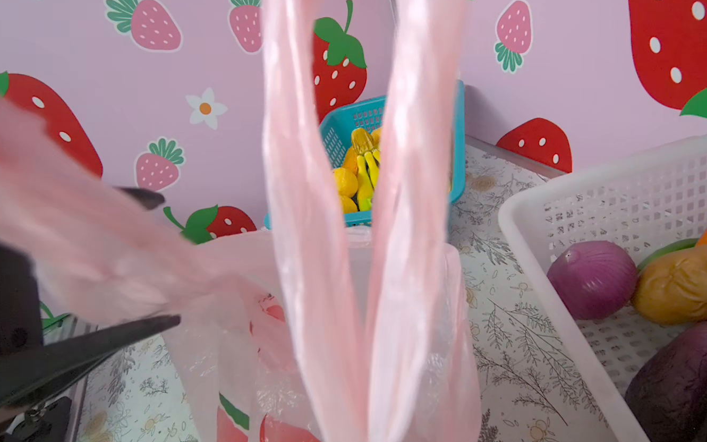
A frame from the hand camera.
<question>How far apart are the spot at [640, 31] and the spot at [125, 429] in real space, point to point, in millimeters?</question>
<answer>721 mm</answer>
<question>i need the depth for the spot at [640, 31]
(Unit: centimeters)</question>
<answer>37.1 cm</answer>
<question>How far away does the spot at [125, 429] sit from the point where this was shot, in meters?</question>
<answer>0.435 m</answer>
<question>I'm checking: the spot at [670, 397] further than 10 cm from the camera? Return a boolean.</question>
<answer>true</answer>
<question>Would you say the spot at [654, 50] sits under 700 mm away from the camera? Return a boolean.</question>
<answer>true</answer>
